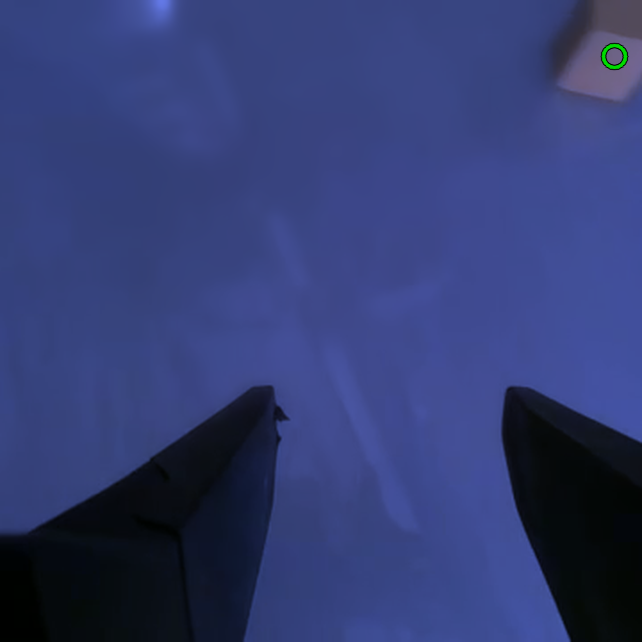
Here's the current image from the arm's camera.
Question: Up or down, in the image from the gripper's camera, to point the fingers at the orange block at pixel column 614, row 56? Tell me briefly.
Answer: Shift up, then it points at the orange block at pixel column 614, row 56.

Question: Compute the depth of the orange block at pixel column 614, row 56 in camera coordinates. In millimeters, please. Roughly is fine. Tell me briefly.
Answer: It's 224 millimeters away.

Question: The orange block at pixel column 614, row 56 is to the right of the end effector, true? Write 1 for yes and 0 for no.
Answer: 1

